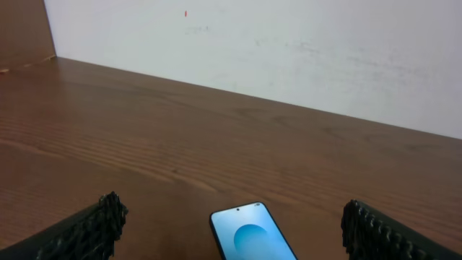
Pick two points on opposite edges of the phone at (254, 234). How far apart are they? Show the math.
True size ≈ 7.4 cm
Opposite edges: (217, 244), (279, 229)
Apparent size = √((279 − 217)² + (244 − 229)²) = 64 px
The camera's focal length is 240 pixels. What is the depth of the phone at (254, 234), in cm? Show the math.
Depth = focal length × true size ÷ apparent size = 240 × 7.4 ÷ 64 = 27.8 cm
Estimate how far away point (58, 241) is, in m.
0.064
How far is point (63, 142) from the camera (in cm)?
35.1
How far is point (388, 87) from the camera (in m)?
0.563
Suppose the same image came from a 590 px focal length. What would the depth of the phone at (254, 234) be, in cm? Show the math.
Depth = focal length × true size ÷ apparent size = 590 × 7.4 ÷ 64 = 68.2 cm
